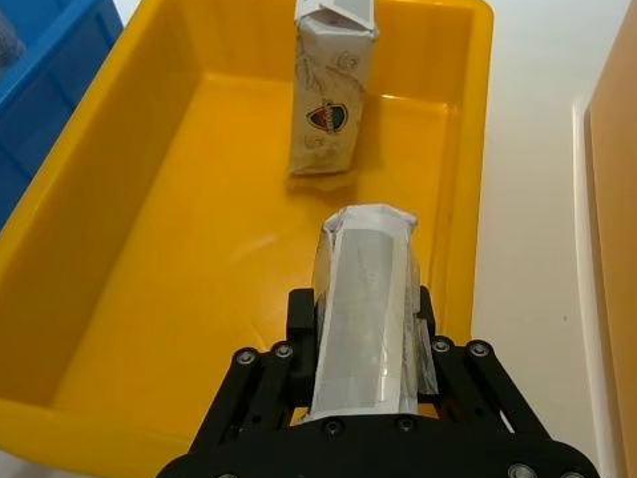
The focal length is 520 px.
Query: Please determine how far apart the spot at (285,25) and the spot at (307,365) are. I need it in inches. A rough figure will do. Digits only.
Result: 8
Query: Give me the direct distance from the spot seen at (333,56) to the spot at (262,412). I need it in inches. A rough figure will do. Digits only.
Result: 6
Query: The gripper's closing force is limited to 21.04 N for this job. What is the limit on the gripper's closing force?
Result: The closing force is limited to 21.04 N.
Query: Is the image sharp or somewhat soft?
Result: The image is somewhat soft, with little fine detail visible.
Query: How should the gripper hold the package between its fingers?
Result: Grip it gently but firmly so the package doesn't get crushed or slip.
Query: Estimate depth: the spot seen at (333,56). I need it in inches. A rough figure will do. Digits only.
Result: 8
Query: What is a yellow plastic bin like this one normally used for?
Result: Holding and sorting items
